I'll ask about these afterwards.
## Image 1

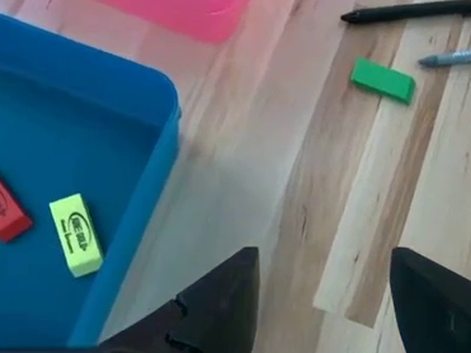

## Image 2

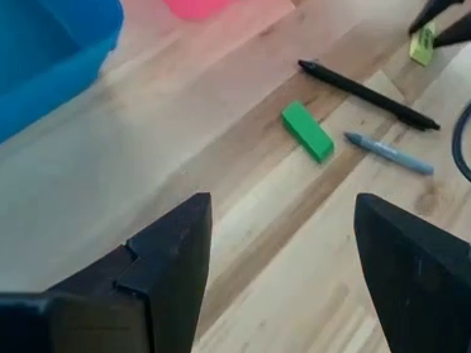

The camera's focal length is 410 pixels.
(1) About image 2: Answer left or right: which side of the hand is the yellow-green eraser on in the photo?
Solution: Right.
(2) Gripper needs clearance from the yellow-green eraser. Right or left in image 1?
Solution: Right.
